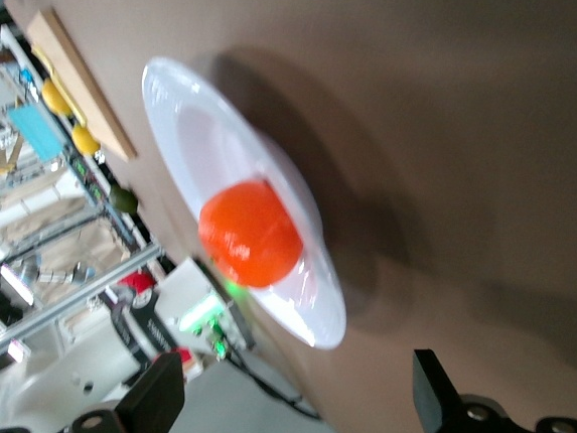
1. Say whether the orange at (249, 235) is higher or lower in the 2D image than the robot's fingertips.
higher
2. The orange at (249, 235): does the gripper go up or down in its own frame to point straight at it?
up
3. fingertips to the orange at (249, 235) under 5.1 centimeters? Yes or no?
no
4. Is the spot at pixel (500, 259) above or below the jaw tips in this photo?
above
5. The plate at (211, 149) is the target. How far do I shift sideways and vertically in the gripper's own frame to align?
left: 7.3 centimeters, up: 9.3 centimeters
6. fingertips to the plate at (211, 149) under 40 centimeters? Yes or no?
yes
